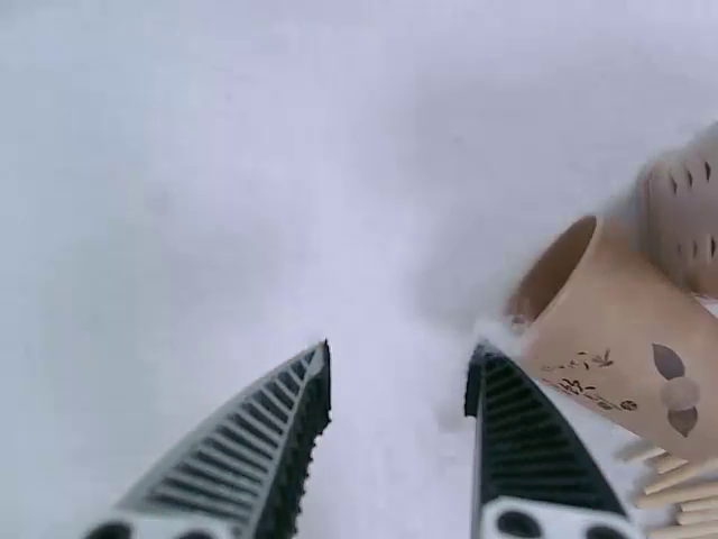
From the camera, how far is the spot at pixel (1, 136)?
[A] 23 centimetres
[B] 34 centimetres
[B] 34 centimetres
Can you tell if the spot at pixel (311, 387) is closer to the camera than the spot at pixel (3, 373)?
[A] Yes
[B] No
[A] Yes
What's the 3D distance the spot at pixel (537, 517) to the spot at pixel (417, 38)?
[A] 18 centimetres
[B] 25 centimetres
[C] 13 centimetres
[B] 25 centimetres
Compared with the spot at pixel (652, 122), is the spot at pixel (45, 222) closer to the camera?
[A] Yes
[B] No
[B] No
